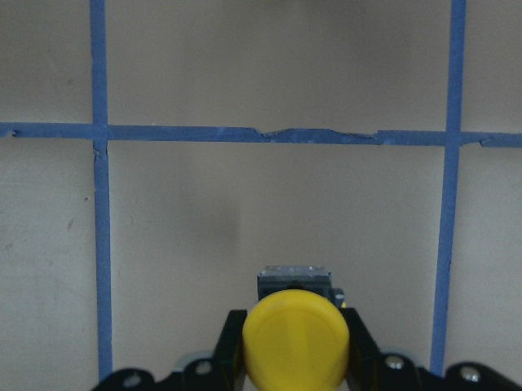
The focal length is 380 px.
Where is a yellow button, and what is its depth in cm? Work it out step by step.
Pixel: (296, 336)
Edges: (243, 340), (348, 340)
Size in pixels = 348 - 243 = 105 px
Physical size: about 3.8 cm
Distance from the camera = focal length * physical size / size in pixels = 380 * 3.8 / 105 = 13.8 cm
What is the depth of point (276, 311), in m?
0.141
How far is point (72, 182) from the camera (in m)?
0.260
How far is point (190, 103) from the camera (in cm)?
25.4
